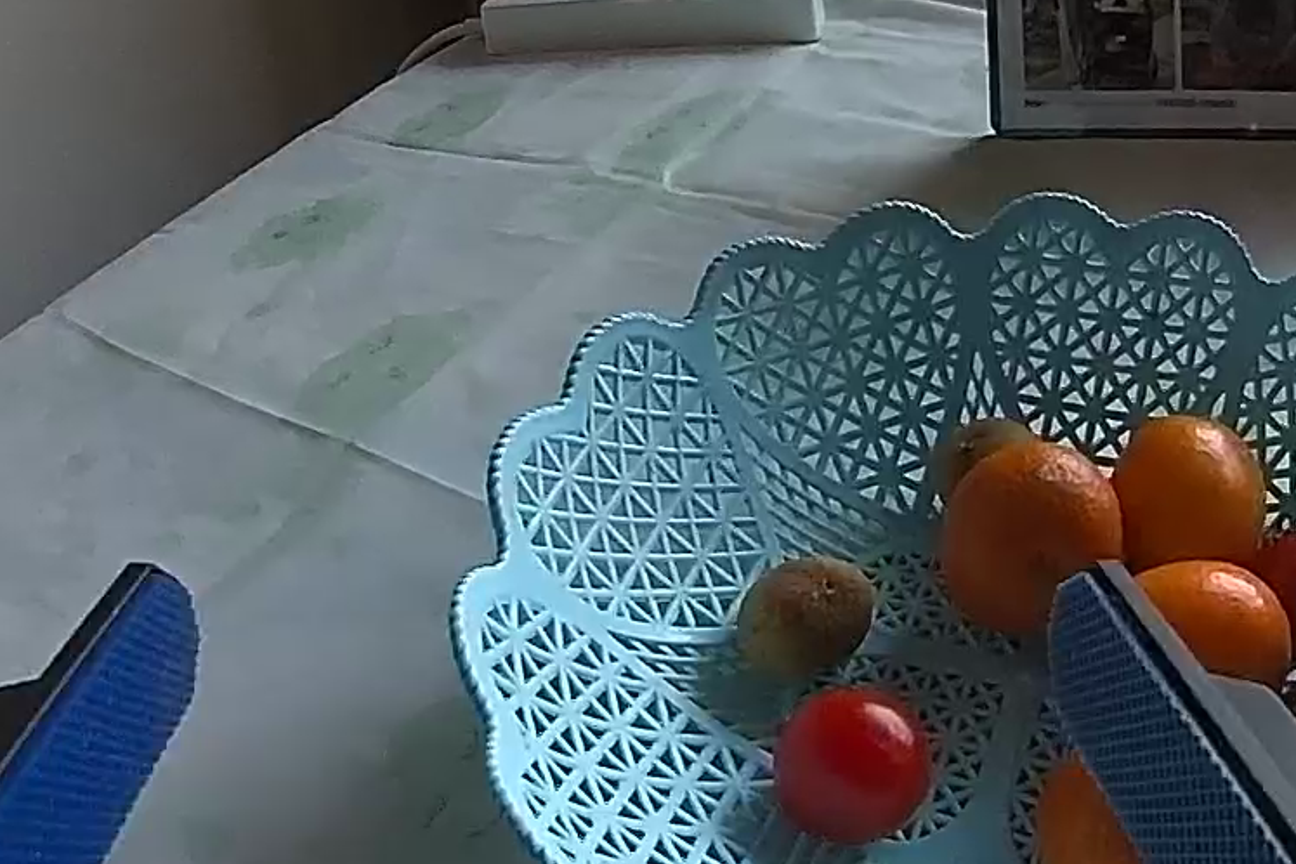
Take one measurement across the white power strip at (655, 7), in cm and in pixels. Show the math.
True span ≈ 19.2 cm
Edge pixels: (480, 14), (820, 1)
Span in pixels = √((820 - 480)² + (14 - 1)²) = 340 px
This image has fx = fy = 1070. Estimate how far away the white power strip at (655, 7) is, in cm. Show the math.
Depth = focal length · true span / span in pixels = 1070 · 19.2 / 340 = 60.4 cm
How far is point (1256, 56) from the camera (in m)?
0.388
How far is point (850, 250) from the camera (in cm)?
26.6
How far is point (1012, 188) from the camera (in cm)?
38.7
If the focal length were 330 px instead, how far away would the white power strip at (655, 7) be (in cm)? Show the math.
Depth = focal length · true span / span in pixels = 330 · 19.2 / 340 = 18.6 cm
